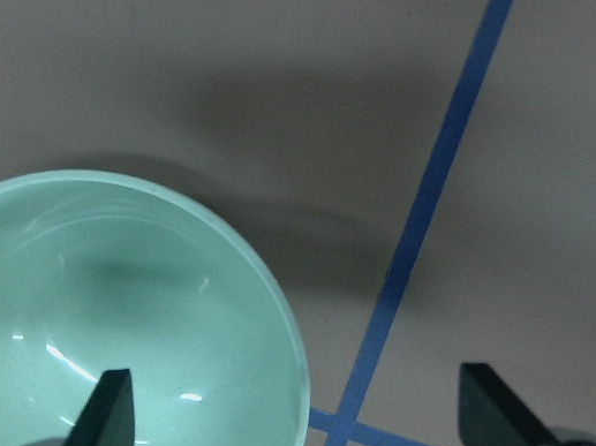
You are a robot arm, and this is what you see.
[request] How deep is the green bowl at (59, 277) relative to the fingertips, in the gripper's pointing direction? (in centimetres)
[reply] 7.0 centimetres
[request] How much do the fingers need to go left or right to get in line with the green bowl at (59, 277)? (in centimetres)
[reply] 9.5 centimetres left
